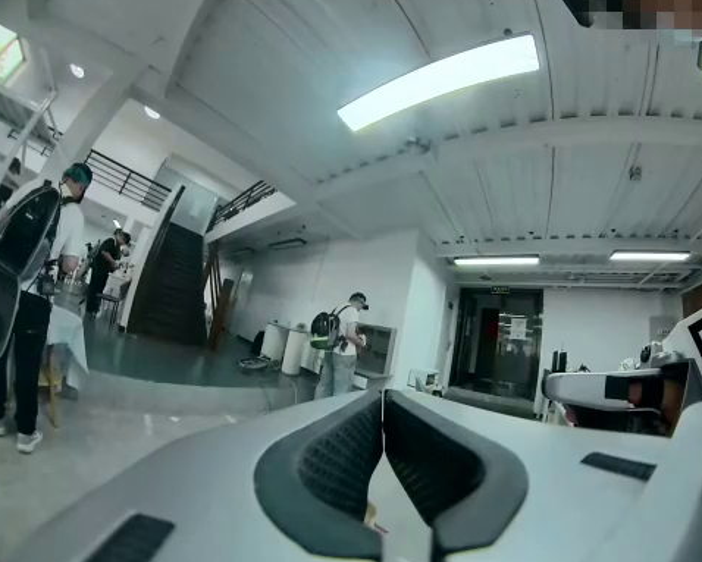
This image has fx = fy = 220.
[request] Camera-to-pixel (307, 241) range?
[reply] 5.36 m
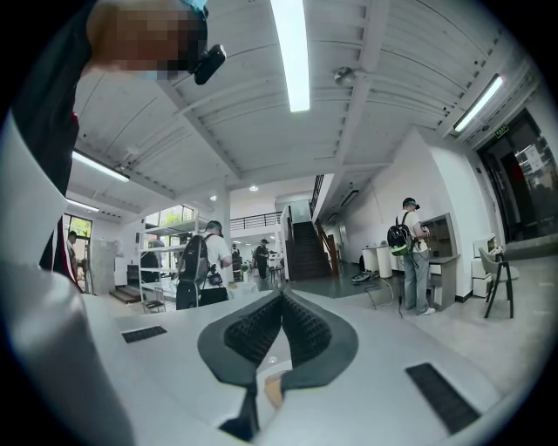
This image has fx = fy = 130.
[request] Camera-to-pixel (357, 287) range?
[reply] 2.51 m
